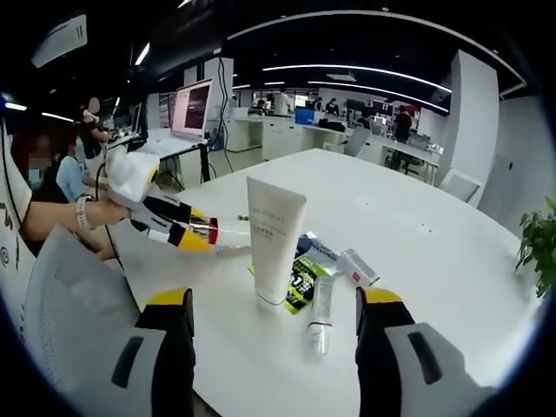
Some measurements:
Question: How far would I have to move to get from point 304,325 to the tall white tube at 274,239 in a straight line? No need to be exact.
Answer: 15cm

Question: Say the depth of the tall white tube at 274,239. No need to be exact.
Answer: 17cm

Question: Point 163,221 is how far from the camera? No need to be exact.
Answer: 23cm

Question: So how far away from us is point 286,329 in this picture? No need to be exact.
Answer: 21cm

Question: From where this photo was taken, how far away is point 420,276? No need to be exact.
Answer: 27cm

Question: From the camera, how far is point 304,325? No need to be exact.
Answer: 22cm

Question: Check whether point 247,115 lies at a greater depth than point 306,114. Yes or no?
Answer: yes

